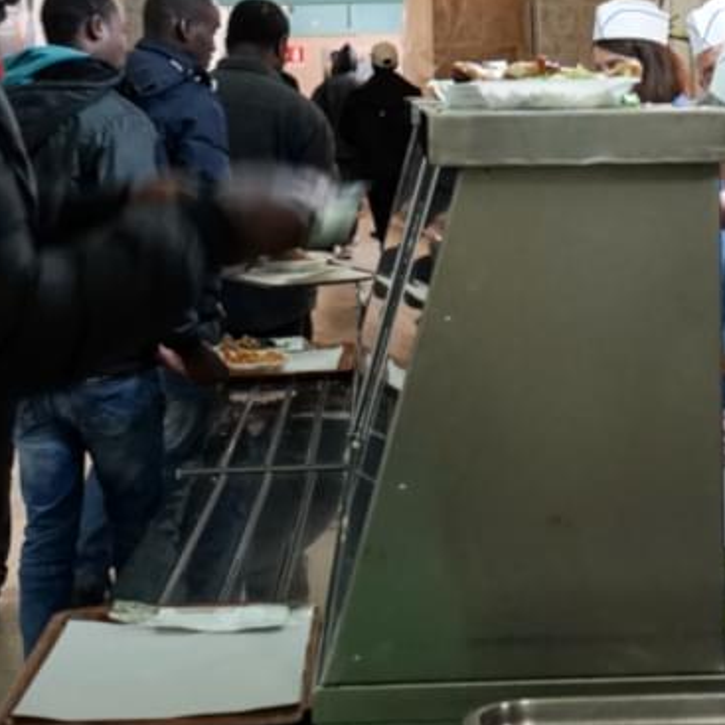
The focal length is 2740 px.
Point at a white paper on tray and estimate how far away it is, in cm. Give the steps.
Position in the image: (164, 670)
Edge pixels: (30, 686), (303, 662)
Size in pixels = √((303 - 30)² + (686 - 662)²) = 274 px
Real size ≈ 29.8 cm
Depth = focal length × real size / size in pixels = 2740 × 29.8 / 274 = 298.0 cm
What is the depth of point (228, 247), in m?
2.762
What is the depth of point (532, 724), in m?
2.623
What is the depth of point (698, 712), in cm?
263.9
